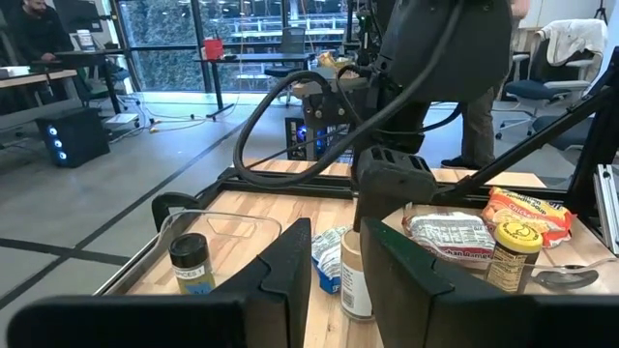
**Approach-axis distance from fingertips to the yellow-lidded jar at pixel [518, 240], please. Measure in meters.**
The axial distance from the jaws to the yellow-lidded jar at pixel [518, 240] is 0.222 meters.

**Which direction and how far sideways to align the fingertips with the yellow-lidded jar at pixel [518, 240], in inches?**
Measured sideways from the fingers, the position of the yellow-lidded jar at pixel [518, 240] is 9.2 inches right.

